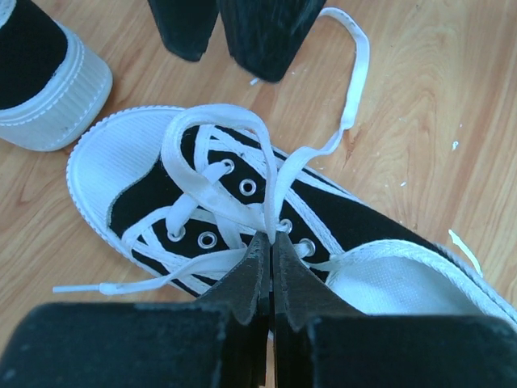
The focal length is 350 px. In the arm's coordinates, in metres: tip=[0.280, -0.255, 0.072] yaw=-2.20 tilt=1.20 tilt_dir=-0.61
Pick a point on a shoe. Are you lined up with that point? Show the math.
Shoe: at (18, 78)
Going straight down, the gripper lands at: (276, 258)
Error right in the picture ~ -0.130 m
Error up in the picture ~ 0.080 m
Picture right, in the arm's axes = (cos(yaw), sin(yaw)) = (cos(-2.20), sin(-2.20)) = (-0.589, -0.808)
Picture up, in the arm's axes = (-sin(yaw), cos(yaw)) = (0.808, -0.589)
Move = error right * picture right + error up * picture up = -0.130 * (-0.589, -0.808) + 0.080 * (0.808, -0.589) = (0.141, 0.058) m
New position = tip + move = (0.280, -0.255) + (0.141, 0.058) = (0.421, -0.197) m
Distance to move = sqrt(0.141**2 + 0.058**2) = 0.152 m
Lined up (within 0.02 m)? 0.152 >= 0.02, so no
